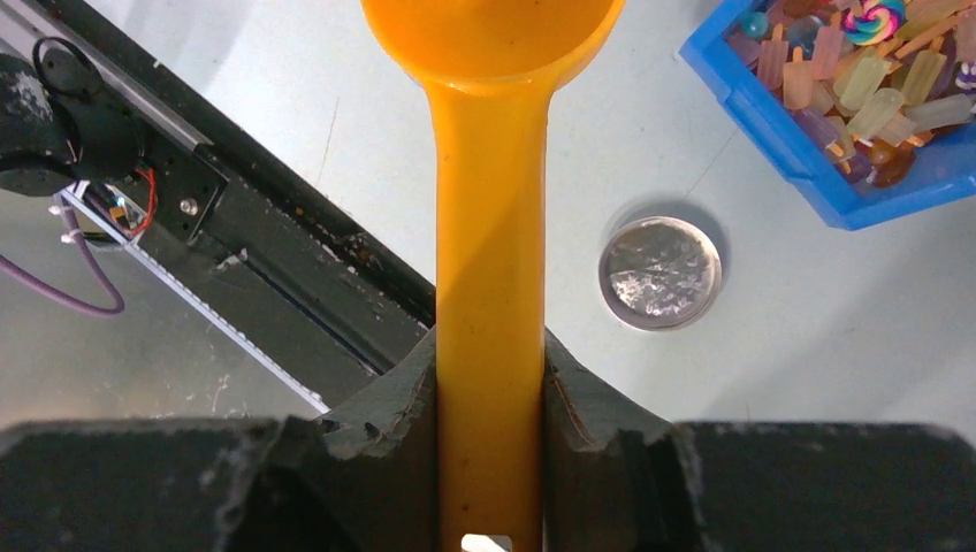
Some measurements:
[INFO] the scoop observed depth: 9.6 centimetres.
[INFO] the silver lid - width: 8.7 centimetres.
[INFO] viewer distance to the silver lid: 36.8 centimetres.
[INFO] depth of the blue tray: 24.4 centimetres.
